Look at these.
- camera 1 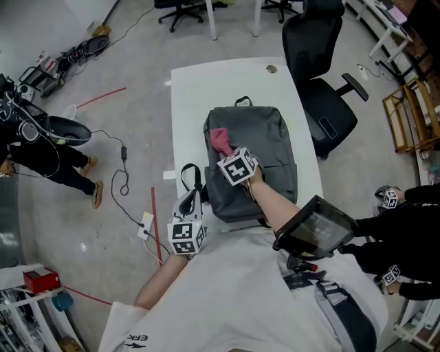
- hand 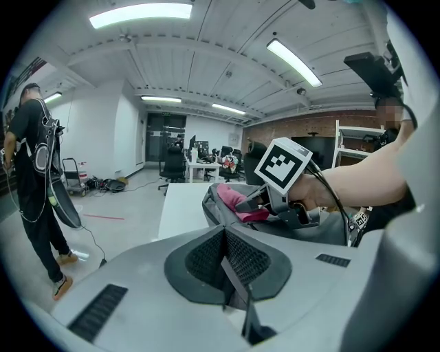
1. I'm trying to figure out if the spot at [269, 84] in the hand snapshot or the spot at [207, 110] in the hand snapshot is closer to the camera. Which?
The spot at [269, 84] in the hand snapshot, it seems.
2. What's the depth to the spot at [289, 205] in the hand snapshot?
Roughly 0.5 ft from the viewpoint.
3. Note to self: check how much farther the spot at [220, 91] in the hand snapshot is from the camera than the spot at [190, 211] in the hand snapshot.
by 7.6 ft
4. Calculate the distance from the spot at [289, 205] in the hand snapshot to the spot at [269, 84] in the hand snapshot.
It's about 10.4 ft.
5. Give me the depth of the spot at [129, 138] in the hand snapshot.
8.4 ft or so.
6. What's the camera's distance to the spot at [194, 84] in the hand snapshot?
I'd estimate 7.8 ft.
